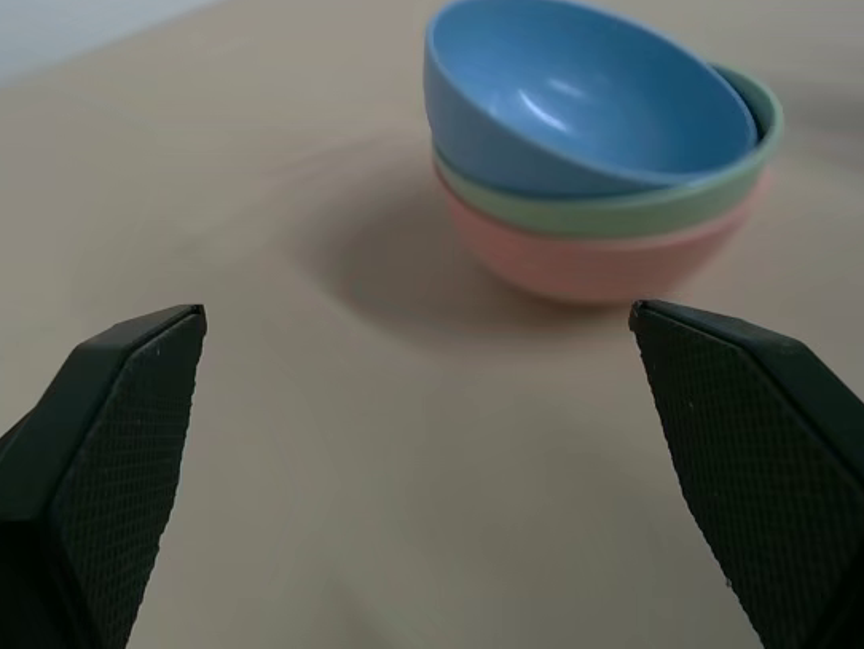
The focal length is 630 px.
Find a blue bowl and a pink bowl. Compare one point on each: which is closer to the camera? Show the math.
Blue bowl: at (558, 98), depth ≈ 28.9 cm
Pink bowl: at (601, 273), depth ≈ 22.6 cm
Compare the depths: 22.6 < 28.9
Closer: pink bowl
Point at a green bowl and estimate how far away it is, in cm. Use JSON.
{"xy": [675, 209], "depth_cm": 20.2}
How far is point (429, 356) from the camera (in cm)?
26.2
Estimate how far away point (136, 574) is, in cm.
7.2
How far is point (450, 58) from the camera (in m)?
0.27
